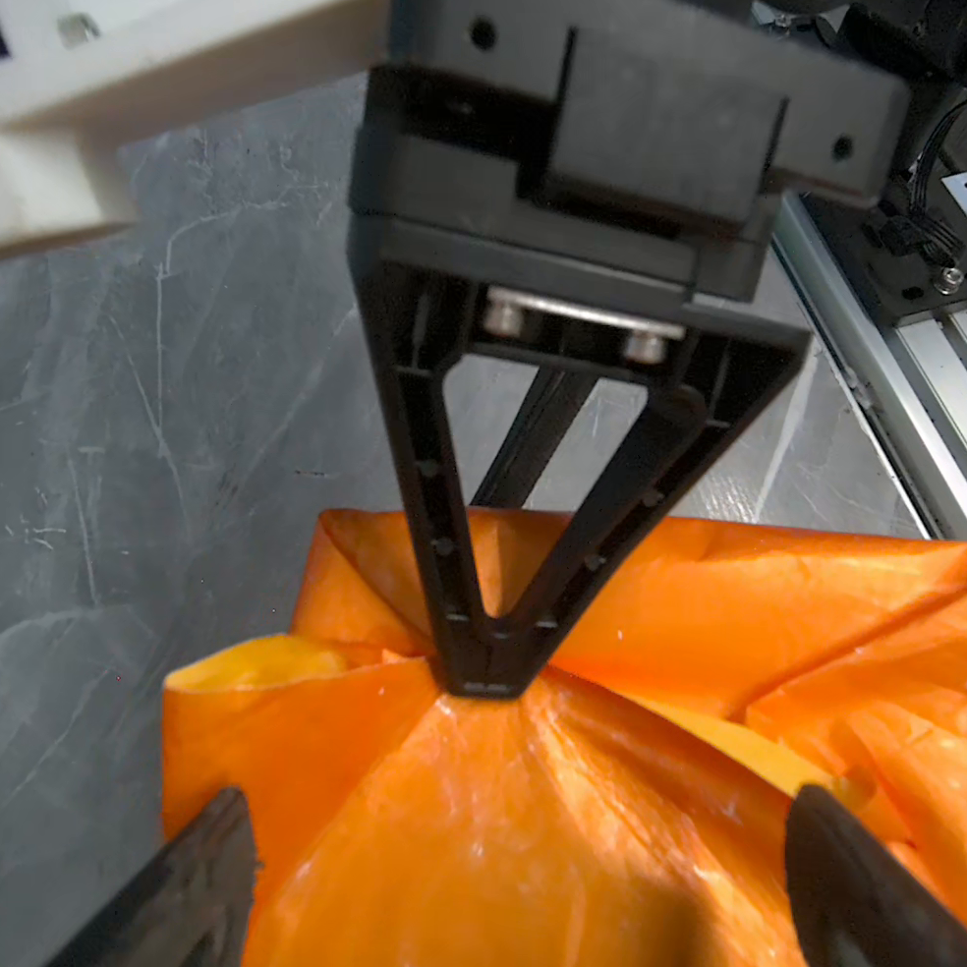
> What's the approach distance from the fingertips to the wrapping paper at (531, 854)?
~0.009 m
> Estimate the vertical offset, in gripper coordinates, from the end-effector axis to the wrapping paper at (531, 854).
down: 0.022 m
